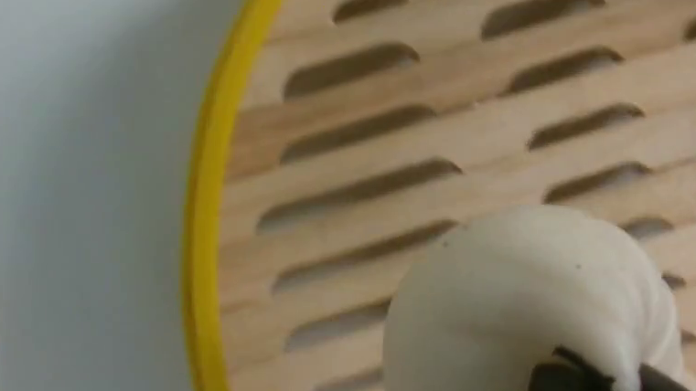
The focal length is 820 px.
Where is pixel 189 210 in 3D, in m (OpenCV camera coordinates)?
(-0.031, 0.003, 0.161)

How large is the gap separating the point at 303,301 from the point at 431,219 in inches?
1.49

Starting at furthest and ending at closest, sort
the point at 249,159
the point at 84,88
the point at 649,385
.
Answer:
the point at 84,88 → the point at 249,159 → the point at 649,385

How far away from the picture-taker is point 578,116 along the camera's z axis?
21.8 cm

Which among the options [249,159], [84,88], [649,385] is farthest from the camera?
[84,88]

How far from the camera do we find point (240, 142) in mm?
196

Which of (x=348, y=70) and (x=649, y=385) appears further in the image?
(x=348, y=70)

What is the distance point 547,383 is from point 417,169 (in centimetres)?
10.3

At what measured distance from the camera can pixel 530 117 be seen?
8.45 inches

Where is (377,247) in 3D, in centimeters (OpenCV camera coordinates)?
(0.7, 1.3, 20.4)

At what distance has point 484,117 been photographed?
212mm

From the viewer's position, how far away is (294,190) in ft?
0.656

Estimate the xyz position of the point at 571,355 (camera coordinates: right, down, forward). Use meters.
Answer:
(0.030, 0.022, 0.114)

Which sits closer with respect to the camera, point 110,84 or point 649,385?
point 649,385

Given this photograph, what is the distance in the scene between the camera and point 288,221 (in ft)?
0.659

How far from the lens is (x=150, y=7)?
223 millimetres

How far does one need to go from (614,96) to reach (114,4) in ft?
0.436

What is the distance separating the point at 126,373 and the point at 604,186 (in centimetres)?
13.4

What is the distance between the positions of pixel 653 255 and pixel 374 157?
76 mm

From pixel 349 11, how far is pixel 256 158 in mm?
44

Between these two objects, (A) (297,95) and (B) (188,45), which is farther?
(B) (188,45)

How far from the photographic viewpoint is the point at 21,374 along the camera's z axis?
0.211m

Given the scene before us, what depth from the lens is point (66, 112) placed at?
0.711 ft
